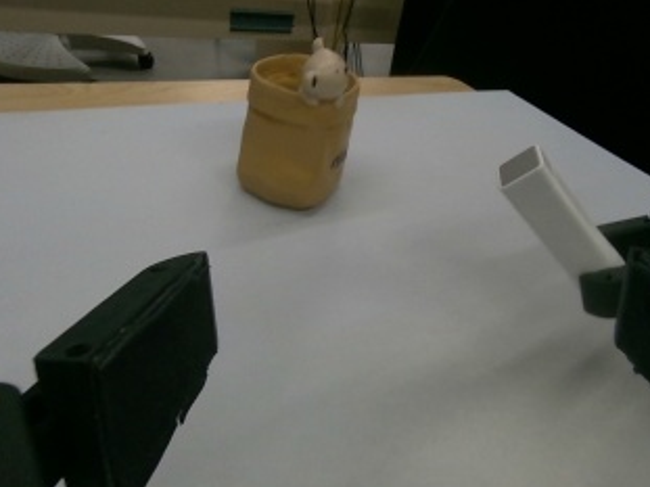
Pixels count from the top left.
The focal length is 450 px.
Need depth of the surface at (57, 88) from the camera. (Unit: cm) 41.8
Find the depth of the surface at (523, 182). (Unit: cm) 17.3
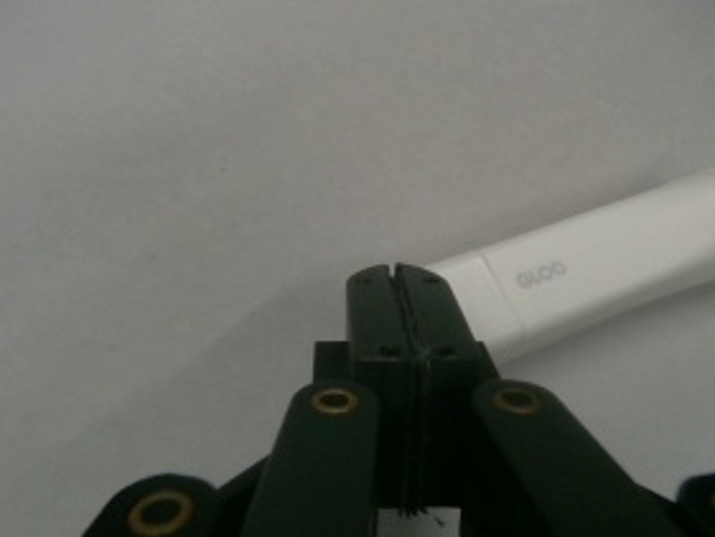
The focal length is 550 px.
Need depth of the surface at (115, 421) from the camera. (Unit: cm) 9.9
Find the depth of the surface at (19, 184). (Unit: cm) 12.0
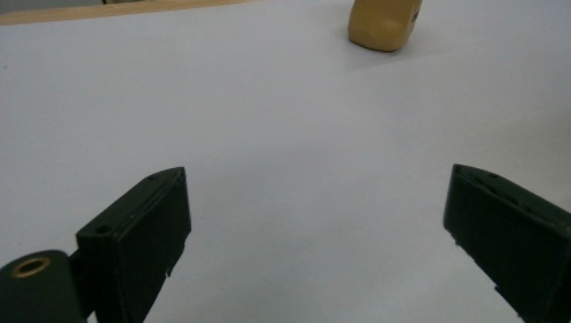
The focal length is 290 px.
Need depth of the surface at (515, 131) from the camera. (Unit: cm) 23.5
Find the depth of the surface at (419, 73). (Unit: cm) 28.5
